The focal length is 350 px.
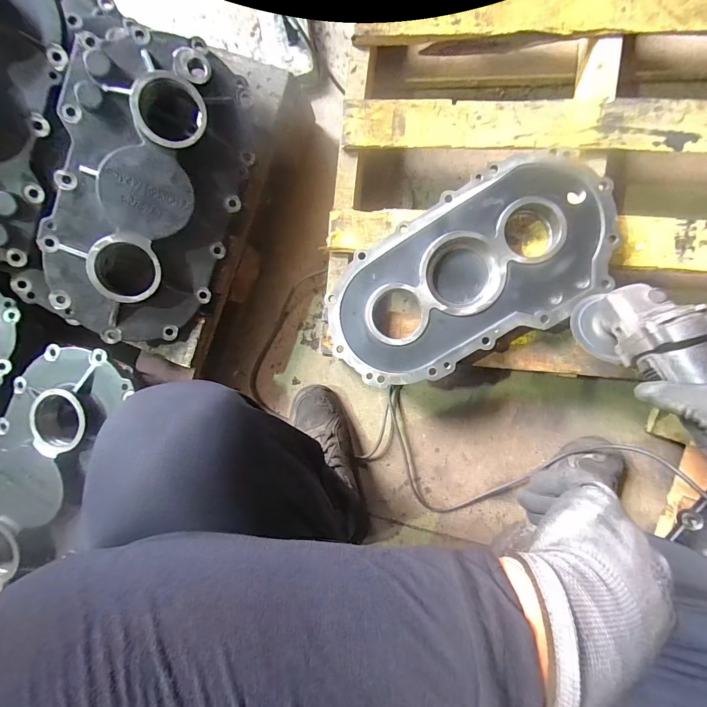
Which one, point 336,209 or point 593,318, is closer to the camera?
point 593,318

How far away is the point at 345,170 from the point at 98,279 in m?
0.386

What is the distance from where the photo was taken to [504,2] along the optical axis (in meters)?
0.508

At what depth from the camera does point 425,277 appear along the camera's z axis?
0.492 meters

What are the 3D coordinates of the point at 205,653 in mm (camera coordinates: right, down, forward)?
(-56, 115, 134)

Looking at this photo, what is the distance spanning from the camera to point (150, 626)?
0.450 feet

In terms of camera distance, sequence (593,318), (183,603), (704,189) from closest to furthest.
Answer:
(183,603) < (593,318) < (704,189)

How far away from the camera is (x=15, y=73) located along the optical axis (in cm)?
41.0

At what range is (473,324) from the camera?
496 millimetres

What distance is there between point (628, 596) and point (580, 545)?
0.089 ft

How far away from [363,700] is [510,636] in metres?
0.066

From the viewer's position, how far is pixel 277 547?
0.561 feet

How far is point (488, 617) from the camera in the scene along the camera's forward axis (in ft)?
0.485

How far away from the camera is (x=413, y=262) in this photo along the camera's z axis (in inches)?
19.36

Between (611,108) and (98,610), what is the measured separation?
0.738 metres

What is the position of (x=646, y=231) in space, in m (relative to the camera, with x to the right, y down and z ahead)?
(0.414, -0.171, 0.488)

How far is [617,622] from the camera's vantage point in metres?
0.159

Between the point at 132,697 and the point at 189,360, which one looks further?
the point at 189,360

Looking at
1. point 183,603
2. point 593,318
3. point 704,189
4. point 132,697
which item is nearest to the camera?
point 132,697

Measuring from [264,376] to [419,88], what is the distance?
58.9 cm

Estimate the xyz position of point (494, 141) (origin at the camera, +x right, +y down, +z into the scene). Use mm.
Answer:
(209, -313, 518)

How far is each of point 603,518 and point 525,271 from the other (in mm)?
360

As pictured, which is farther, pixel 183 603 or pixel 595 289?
pixel 595 289
